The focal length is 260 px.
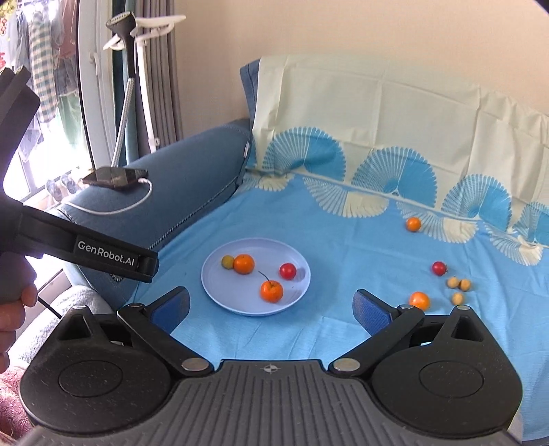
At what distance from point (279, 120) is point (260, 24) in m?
0.43

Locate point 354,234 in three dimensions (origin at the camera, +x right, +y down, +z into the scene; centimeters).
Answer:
(19.6, 1.0, 59.3)

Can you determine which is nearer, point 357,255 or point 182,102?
point 357,255

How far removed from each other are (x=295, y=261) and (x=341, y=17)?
79.9 cm

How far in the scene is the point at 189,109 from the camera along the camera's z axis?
3.501 feet

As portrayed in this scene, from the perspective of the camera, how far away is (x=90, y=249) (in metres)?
0.13

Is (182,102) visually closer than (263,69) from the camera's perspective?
No

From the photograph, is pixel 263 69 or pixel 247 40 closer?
pixel 263 69

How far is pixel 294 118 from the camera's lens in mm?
735

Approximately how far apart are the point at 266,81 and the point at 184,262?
2.009ft

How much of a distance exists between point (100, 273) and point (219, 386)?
1.345 ft

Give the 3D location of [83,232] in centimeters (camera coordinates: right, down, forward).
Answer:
(-11.1, 0.1, 12.1)

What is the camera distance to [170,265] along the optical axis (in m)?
0.50

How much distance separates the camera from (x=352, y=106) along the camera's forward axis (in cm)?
66.6

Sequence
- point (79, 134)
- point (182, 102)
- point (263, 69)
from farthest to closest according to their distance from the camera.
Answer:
point (79, 134)
point (182, 102)
point (263, 69)

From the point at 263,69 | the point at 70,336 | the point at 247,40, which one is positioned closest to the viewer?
the point at 70,336

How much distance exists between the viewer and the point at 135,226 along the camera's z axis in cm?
43.3

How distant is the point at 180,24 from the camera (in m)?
0.83

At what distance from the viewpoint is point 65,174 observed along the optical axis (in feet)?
5.99

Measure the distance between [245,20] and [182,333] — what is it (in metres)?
1.04

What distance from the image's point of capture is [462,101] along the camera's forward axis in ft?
1.74

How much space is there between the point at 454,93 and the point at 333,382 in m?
0.83

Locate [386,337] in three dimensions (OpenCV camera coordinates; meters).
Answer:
(0.035, 0.033, 0.069)
